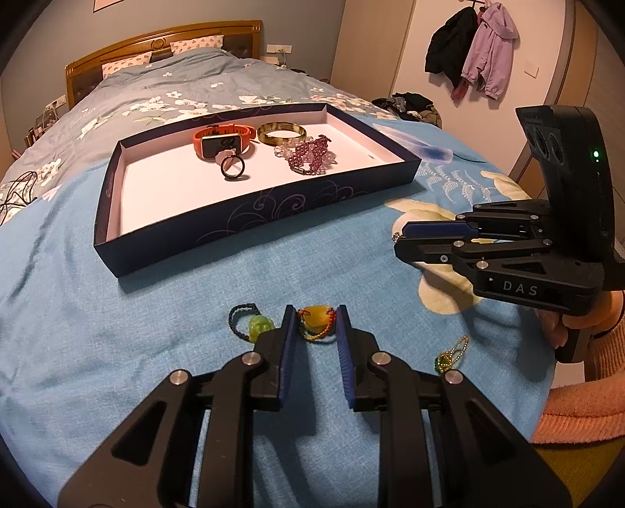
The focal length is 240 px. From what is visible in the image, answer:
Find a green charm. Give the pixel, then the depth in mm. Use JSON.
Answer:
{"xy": [258, 326], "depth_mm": 113}

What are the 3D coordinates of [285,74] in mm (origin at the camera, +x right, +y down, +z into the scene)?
(-160, -969, 1043)

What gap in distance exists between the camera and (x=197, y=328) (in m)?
0.12

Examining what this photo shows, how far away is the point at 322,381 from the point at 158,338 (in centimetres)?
9.2

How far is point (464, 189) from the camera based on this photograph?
0.27 meters

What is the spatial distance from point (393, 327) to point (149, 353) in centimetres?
14.2

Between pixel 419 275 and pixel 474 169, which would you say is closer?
pixel 419 275

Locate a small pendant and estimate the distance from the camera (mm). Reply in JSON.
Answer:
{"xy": [446, 356], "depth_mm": 121}

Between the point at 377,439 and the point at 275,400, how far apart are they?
6.7 centimetres

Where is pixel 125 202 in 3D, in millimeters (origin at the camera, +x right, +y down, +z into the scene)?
(-175, -46, 167)

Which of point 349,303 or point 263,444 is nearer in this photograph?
point 263,444

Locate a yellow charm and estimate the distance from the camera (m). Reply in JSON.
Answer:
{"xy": [317, 319], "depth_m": 0.123}

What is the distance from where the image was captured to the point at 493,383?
0.11 m

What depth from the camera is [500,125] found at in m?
1.01

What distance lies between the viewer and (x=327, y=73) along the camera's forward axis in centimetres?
213.4

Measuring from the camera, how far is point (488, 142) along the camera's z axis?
1.14 meters

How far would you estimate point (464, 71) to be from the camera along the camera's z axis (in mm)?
925

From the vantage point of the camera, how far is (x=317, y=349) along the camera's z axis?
12.0 cm

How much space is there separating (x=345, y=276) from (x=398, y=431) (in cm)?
11.2

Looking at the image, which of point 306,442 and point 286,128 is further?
point 286,128
